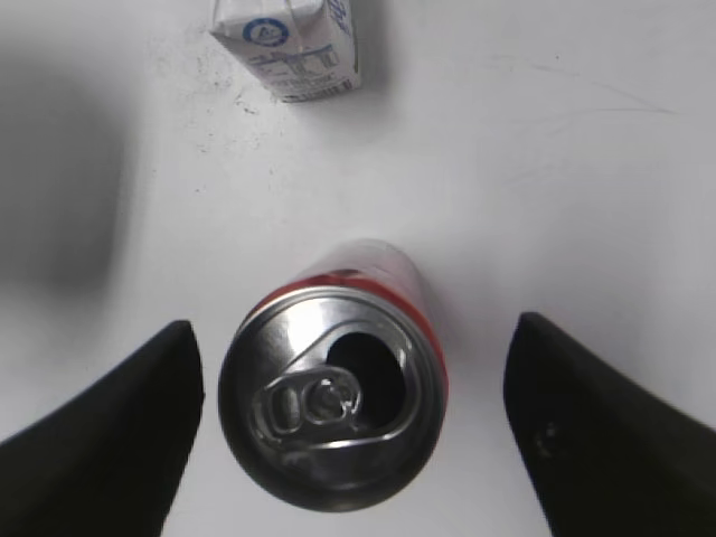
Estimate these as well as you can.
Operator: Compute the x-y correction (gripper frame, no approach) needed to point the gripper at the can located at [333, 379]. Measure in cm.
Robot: left by 0.5 centimeters and down by 0.6 centimeters
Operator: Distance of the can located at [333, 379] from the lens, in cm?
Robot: 12.5 centimeters
